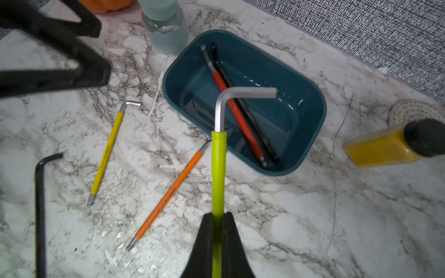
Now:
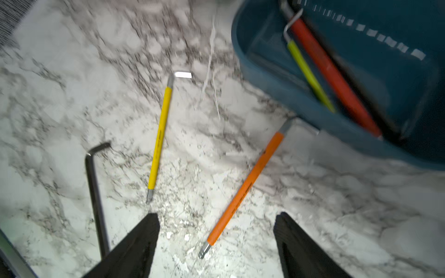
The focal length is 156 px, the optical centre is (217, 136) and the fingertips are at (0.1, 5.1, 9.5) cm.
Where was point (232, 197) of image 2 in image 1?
[159, 200]
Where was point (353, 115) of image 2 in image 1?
[248, 141]
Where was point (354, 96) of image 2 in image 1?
[249, 129]
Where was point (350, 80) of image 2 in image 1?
[248, 118]
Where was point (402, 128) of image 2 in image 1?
[277, 151]
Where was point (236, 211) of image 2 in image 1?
[161, 211]
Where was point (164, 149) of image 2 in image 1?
[110, 161]
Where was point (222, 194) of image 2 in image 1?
[153, 198]
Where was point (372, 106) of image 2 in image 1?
[260, 136]
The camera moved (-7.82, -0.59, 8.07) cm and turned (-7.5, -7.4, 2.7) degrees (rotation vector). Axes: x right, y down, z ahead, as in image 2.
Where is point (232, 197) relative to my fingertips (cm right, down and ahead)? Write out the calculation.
Match in image 1: (159, 200)
Lens distortion: small
Corrected for the turn = (159, 200) rotated by (7.5, 7.4, -2.7) degrees = (185, 177)
Disparity in x = 185 - 232 = -47 px
Pixels from centre = 185 - 217 = -32 px
Depth = (focal length * move right - pixels from centre * move ahead) / disparity = (156 * (-7.82) - (-32) * 8.07) / (-47) = (-1219.92 - (-258.24)) / (-47) = -961.68 / (-47) = 20.5 cm
Right of the camera: about 1.9 cm
Down from the camera: about 7.6 cm
From the fingertips = (right, down, depth) - fingertips = (1.9, 7.6, 20.5) - (0.1, 5.1, 9.5) = (1.8, 2.5, 11.0) cm
Would the fingertips close on that exact spot? no
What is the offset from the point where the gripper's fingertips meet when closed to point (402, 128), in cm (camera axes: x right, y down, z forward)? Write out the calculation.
Match in image 1: (277, 151)
Lens distortion: small
Corrected for the turn = (277, 151) rotated by (7.5, 7.4, -2.7) degrees = (301, 127)
Disparity in x = 301 - 402 = -101 px
Pixels from centre = 301 - 217 = 84 px
Depth = (focal length * move right - pixels from centre * move ahead) / disparity = (156 * (-7.82) - 84 * 8.07) / (-101) = (-1219.92 - 677.88) / (-101) = -1897.8 / (-101) = 18.8 cm
Right of the camera: about 22.4 cm
Down from the camera: about -0.8 cm
From the fingertips = (right, down, depth) - fingertips = (22.4, -0.8, 18.8) - (0.1, 5.1, 9.5) = (22.3, -5.9, 9.3) cm
Would the fingertips close on that exact spot? no
